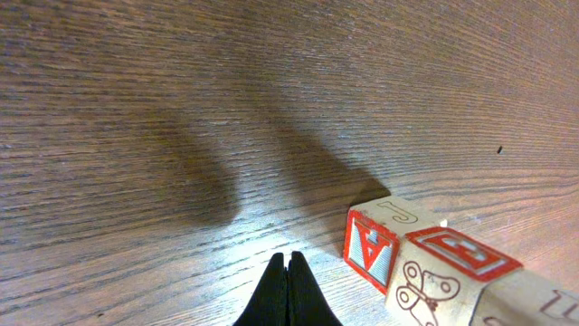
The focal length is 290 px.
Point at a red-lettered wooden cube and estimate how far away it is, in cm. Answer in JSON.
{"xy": [383, 218], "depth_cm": 12.2}
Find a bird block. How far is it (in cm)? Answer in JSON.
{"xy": [523, 300], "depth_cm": 8.1}
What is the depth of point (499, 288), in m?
0.085
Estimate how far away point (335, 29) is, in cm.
10.5
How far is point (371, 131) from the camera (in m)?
0.129
